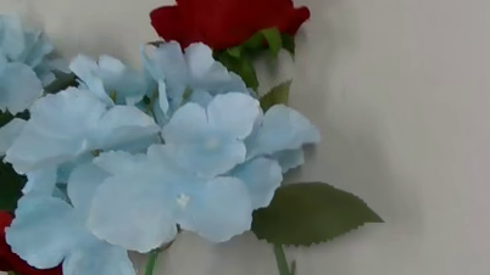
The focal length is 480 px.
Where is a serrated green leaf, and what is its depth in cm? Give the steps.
Position in the image: (293, 214)
Edges: (317, 183), (317, 242)
Apparent size = 242 - 183 = 59 px
Actual size ≈ 3.5 cm
Distance from the camera = focal length · actual size / apparent size = 480 · 3.5 / 59 = 28.5 cm
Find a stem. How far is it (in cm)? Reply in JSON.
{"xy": [151, 263], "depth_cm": 32.4}
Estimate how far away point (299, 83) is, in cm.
29.4
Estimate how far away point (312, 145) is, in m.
0.290
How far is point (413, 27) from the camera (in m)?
0.271
